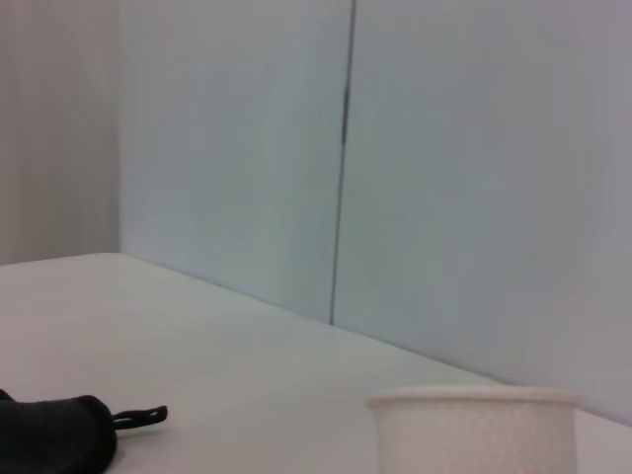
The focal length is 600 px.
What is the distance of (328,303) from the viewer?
0.581 meters

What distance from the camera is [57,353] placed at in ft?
1.554

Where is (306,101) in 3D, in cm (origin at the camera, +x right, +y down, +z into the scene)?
(-1.5, -13.2, 57.2)

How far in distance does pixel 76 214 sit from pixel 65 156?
11.9cm

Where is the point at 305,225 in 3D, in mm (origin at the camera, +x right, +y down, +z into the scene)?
(-17, -13, 589)

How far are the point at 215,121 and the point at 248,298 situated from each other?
0.651 feet

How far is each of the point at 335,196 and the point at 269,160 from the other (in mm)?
94

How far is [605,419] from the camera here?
0.422 meters

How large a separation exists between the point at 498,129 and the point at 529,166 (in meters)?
0.037

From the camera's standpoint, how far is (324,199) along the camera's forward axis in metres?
0.570

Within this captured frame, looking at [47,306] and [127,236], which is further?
[127,236]

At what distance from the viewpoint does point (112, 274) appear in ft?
2.342

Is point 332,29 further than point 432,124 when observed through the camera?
Yes

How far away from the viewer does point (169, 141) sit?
0.722 m

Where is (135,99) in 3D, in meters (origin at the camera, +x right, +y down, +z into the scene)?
(-0.236, -0.177, 0.761)

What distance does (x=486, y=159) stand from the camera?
0.458 meters

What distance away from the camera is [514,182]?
44.5 cm

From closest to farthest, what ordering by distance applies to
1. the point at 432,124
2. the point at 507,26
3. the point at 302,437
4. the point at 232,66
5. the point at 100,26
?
the point at 302,437, the point at 507,26, the point at 432,124, the point at 232,66, the point at 100,26

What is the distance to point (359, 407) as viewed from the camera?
41.5 cm

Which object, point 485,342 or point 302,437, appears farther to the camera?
point 485,342

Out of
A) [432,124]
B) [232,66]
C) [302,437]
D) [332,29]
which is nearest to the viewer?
[302,437]

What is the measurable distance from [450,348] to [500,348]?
0.142 feet

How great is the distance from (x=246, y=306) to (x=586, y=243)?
0.339 m
